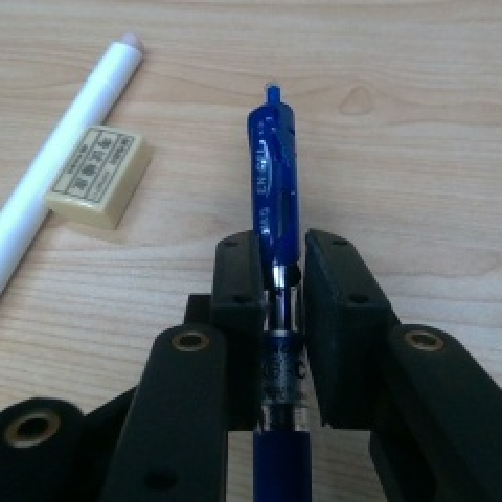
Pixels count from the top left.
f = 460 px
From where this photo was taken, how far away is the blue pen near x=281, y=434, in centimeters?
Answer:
9 cm.
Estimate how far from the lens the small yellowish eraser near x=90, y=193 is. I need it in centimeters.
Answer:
14 cm.
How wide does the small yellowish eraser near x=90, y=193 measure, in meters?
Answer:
0.02 m.
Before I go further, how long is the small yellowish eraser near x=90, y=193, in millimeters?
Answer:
34 mm.
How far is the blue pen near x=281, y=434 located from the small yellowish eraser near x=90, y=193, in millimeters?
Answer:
95 mm.
